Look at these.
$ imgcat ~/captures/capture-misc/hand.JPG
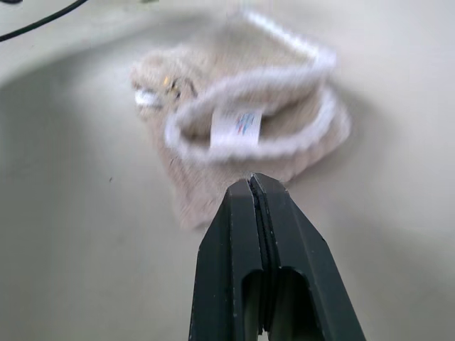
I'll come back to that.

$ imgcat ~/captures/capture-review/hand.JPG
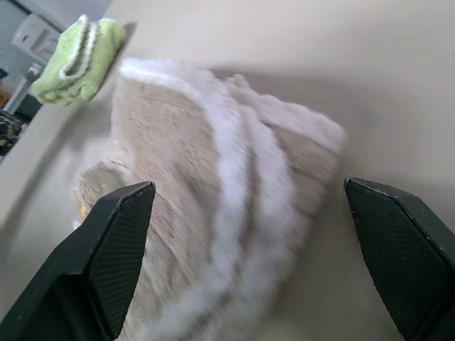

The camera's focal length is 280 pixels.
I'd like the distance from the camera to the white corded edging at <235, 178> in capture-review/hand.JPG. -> The z-distance from the camera to the white corded edging at <235, 178> in capture-review/hand.JPG is 9.8 centimeters.
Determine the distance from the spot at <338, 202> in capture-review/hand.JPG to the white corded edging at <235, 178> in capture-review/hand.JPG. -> The 3D distance between the spot at <338, 202> in capture-review/hand.JPG and the white corded edging at <235, 178> in capture-review/hand.JPG comes to 3.4 centimeters.
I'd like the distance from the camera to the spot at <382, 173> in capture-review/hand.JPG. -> The distance from the camera to the spot at <382, 173> in capture-review/hand.JPG is 8.8 centimeters.
